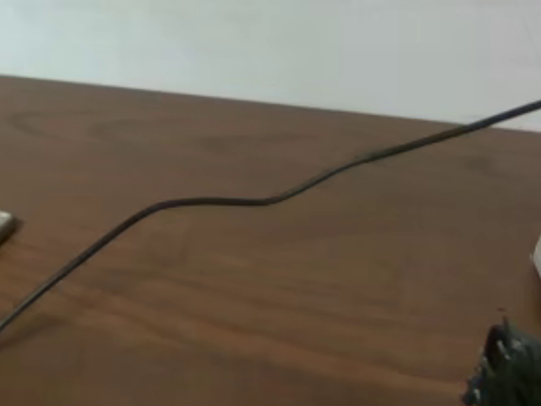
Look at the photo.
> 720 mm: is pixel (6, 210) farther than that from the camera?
no
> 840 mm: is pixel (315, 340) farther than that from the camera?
no
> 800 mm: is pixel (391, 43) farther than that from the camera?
no
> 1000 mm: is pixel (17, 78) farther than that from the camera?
no
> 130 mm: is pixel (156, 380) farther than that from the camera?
yes
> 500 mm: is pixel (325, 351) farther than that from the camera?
no
